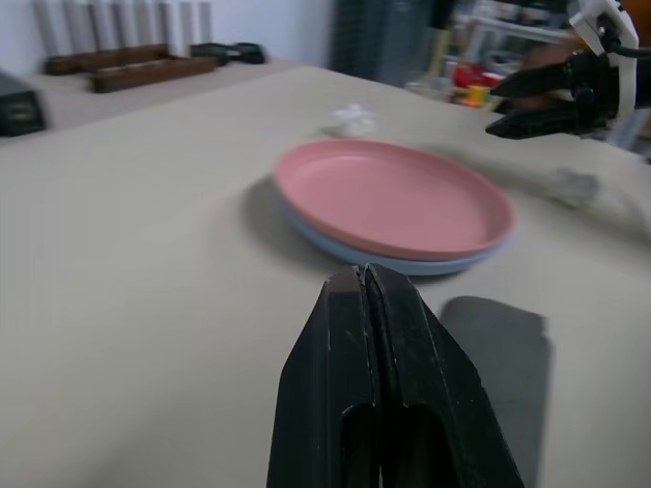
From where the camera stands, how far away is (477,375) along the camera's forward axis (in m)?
0.064

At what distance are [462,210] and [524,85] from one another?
14.1cm

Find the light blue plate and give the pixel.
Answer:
[428, 267]

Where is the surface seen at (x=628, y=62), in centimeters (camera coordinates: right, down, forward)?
(23.8, -14.3, 31.9)

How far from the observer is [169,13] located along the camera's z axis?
0.703m

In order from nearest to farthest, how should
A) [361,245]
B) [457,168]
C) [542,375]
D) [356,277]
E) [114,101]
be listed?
1. [356,277]
2. [542,375]
3. [361,245]
4. [457,168]
5. [114,101]

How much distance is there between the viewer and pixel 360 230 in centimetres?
30.2

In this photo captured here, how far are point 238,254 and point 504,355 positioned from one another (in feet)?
0.567

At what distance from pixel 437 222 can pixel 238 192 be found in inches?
6.53

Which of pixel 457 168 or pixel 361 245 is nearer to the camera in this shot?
pixel 361 245

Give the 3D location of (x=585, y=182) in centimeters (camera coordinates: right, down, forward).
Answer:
(28.6, -6.7, 44.8)

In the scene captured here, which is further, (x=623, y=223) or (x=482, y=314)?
(x=623, y=223)

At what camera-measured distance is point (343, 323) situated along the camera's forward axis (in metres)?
0.070

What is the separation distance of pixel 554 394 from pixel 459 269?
0.092 meters

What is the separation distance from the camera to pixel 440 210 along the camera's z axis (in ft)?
1.142

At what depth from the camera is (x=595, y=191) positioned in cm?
43.2

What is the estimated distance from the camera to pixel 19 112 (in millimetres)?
392

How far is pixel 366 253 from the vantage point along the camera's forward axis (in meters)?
0.259
